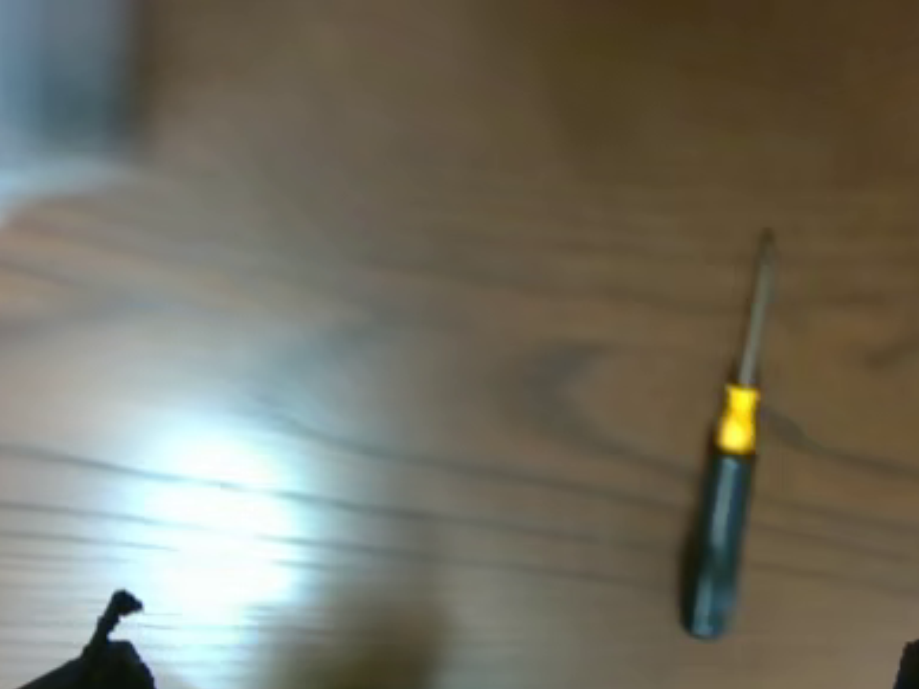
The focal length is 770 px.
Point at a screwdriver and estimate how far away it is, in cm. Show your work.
Location: (716, 541)
Edges: (701, 638), (762, 233)
Apparent span = sqrt((762 - 701)**2 + (638 - 233)**2) = 410 px
True span ~ 15.0 cm
Distance = focal length * true span / apparent span = 770 * 15.0 / 410 = 28.2 cm
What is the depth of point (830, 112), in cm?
25.4
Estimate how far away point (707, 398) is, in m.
0.282
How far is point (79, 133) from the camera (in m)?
0.235
